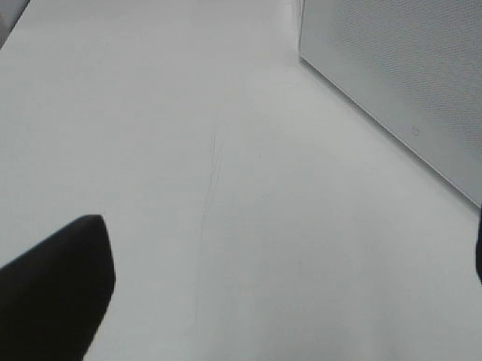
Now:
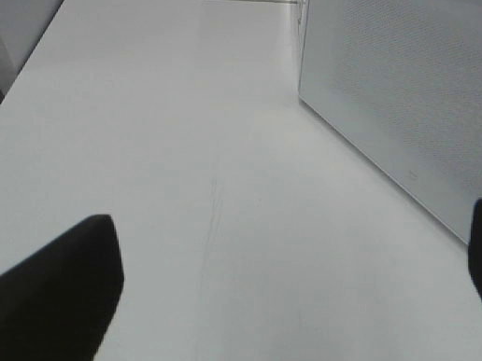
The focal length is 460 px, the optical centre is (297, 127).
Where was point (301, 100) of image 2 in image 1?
[301, 58]
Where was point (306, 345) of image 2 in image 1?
[305, 297]
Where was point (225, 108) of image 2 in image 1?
[224, 68]
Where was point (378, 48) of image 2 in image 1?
[380, 4]
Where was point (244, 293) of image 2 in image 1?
[244, 248]
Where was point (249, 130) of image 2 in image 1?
[248, 90]
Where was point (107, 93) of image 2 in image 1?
[104, 52]
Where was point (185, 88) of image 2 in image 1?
[183, 47]
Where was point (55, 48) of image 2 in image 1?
[49, 5]
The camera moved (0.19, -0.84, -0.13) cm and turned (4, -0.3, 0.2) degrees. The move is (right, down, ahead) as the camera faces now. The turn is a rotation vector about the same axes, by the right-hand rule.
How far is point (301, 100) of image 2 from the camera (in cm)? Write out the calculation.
Same point in image 1: (301, 58)
Lens distortion: small
Corrected for the turn = (301, 58) rotated by (-4, 0.3, -0.2) degrees = (303, 91)
Disparity in y = 91 - 100 = -9 px, too small to triangulate
Depth by eye ≈ 57.7 cm
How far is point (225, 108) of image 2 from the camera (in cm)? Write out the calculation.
Same point in image 1: (224, 68)
Lens distortion: small
Corrected for the turn = (224, 68) rotated by (-4, 0.3, -0.2) degrees = (227, 101)
Disparity in y = 101 - 108 = -7 px, too small to triangulate
Depth by eye ≈ 55.7 cm
